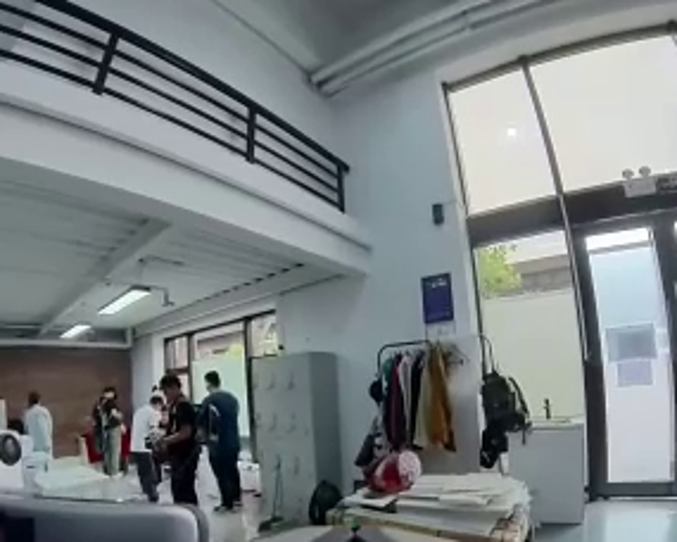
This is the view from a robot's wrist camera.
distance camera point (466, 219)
353.9 centimeters
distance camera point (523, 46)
340.8 centimeters
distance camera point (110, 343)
616.1 centimeters
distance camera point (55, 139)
166.8 centimeters
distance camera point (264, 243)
292.6 centimeters
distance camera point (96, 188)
189.1 centimeters
